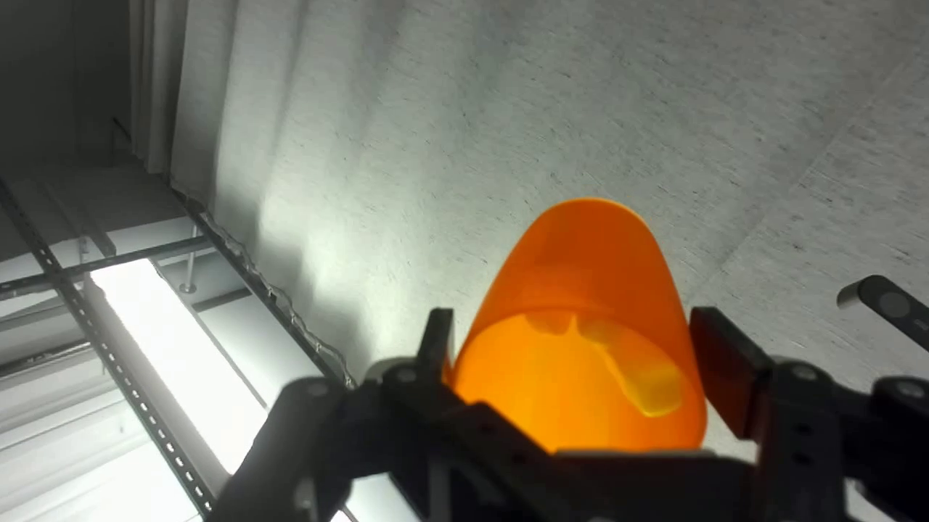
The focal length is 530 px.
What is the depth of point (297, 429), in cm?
9.9
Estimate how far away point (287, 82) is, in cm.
163.8
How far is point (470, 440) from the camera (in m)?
0.089
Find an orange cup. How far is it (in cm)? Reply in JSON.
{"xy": [575, 359], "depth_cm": 18.9}
